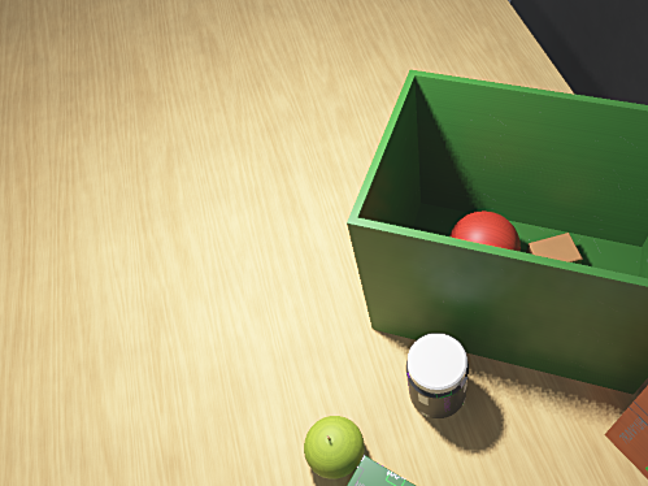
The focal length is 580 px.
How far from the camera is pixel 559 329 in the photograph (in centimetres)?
53.3

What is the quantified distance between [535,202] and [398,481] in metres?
0.369

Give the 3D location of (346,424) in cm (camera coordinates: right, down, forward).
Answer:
(2.2, 18.3, 58.5)

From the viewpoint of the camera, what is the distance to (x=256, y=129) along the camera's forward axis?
2.975 ft

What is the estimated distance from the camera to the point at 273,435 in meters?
0.642

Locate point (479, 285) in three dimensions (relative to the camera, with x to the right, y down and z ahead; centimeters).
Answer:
(14.1, 3.9, 51.8)

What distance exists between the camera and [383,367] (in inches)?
26.08

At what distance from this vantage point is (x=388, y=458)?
0.606 meters

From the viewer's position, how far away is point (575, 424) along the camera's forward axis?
0.588m

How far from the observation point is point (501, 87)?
0.570m

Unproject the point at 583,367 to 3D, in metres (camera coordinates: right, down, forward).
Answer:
(0.271, 0.130, 0.580)

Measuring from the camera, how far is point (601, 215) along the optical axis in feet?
2.177

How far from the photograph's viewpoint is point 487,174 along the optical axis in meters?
0.681
